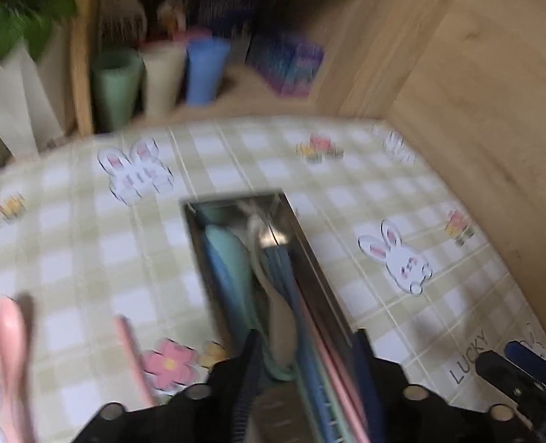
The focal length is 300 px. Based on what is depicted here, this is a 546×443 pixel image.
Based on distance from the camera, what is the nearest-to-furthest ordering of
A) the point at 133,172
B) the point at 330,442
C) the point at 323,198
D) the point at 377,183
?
1. the point at 330,442
2. the point at 133,172
3. the point at 323,198
4. the point at 377,183

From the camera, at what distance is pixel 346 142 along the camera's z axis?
1.536 ft

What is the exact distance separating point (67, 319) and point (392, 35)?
571 mm

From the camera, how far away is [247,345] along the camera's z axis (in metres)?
0.105

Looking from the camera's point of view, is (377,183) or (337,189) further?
(377,183)

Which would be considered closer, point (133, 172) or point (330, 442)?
point (330, 442)

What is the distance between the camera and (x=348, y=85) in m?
0.481

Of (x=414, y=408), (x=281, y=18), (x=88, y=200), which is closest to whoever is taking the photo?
(x=414, y=408)

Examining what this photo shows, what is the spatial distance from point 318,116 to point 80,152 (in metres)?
0.418

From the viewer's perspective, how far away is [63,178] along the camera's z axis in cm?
28.3

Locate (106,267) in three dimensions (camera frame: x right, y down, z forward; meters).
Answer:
(-0.149, 0.036, 0.234)

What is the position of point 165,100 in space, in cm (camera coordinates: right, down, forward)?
(-16.8, -19.0, 41.5)

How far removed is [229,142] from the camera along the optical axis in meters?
0.387

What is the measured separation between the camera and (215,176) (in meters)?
0.338

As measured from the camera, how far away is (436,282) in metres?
0.318

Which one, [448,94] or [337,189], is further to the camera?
[448,94]

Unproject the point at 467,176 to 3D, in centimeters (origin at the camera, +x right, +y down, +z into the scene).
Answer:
(33.4, -8.9, 43.7)

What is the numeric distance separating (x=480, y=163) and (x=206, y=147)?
432mm

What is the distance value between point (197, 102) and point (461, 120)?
451 mm

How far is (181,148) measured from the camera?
0.357 m

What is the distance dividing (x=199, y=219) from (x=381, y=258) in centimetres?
20.1

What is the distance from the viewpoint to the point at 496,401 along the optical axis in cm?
22.5

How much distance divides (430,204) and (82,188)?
48.1cm
